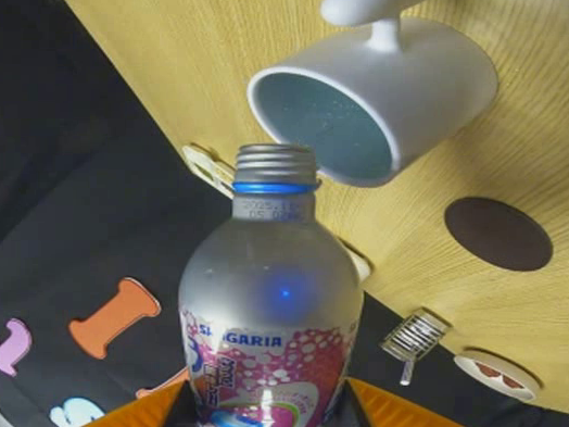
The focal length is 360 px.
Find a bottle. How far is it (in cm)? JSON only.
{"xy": [268, 288], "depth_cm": 9.2}
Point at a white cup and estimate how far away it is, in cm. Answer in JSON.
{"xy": [389, 84], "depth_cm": 9.0}
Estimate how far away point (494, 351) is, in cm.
37.2
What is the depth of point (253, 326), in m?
0.092
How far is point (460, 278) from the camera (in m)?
0.291
